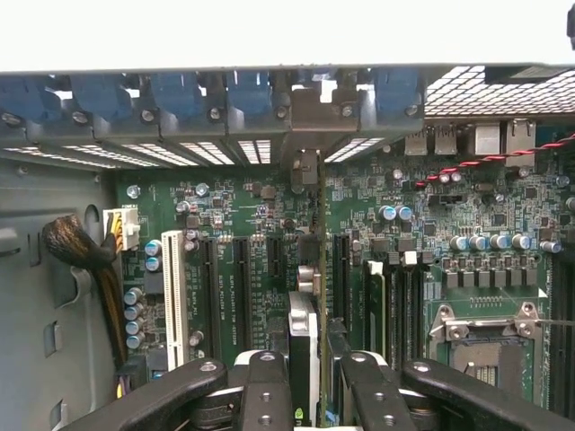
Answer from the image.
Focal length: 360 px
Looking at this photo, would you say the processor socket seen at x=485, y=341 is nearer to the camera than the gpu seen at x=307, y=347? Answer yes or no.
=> no
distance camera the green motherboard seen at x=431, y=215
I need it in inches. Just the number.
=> 8.8
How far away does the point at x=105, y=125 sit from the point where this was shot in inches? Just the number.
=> 4.2
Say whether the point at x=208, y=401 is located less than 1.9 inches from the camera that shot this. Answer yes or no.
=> no
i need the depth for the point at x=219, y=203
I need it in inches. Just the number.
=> 8.5
